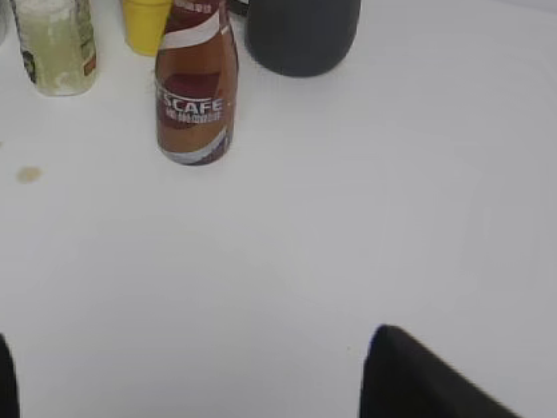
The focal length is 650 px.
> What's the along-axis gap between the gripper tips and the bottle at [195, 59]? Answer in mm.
308
